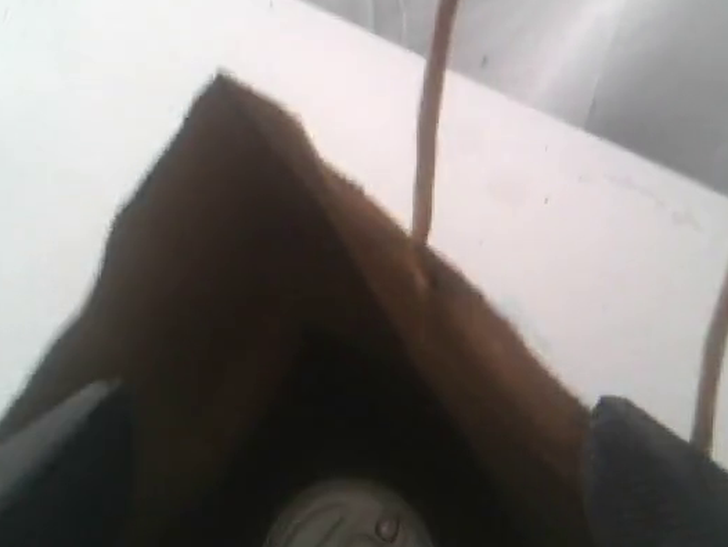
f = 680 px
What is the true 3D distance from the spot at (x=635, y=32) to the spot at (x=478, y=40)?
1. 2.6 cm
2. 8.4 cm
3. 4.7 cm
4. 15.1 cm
4. 15.1 cm
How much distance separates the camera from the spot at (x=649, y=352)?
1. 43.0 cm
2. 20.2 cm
1. 43.0 cm
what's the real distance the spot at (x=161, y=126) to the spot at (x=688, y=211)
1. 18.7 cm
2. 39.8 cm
2. 39.8 cm
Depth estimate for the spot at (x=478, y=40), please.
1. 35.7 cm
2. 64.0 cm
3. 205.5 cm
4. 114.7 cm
2. 64.0 cm
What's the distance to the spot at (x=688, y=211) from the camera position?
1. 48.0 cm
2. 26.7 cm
1. 48.0 cm
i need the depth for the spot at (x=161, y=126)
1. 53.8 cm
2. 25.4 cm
1. 53.8 cm
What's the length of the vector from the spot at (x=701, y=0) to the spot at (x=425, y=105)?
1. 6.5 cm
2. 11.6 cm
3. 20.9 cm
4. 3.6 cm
3. 20.9 cm
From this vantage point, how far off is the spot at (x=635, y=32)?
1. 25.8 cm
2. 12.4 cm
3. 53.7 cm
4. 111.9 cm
3. 53.7 cm
